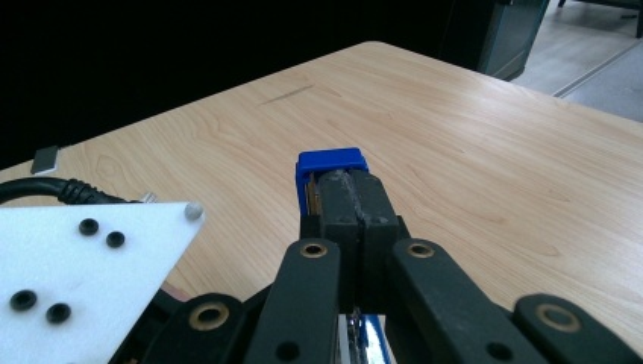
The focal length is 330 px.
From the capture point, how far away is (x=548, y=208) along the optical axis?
0.271 metres

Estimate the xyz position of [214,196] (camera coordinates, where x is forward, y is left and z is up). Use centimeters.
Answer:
(30.0, 9.7, -1.3)

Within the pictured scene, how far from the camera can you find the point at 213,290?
0.227m

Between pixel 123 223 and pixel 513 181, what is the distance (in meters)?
0.310

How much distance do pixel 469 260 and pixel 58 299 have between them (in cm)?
23.6

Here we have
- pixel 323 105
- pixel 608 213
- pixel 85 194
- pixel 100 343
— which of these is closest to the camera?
pixel 100 343

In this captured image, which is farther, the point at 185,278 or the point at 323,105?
the point at 323,105

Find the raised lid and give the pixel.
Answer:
(329, 161)

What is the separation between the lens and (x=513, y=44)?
60.33 inches

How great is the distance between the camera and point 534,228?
256mm

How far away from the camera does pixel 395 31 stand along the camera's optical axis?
1.272 meters

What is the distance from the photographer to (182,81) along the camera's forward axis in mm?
748

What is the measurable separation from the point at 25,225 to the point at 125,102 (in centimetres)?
72.0

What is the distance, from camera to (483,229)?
0.258 m

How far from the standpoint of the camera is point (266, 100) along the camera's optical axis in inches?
17.14

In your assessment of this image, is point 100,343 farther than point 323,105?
No

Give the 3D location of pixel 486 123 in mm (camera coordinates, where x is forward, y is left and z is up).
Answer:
(372, -187, 66)

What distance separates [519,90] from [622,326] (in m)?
0.319
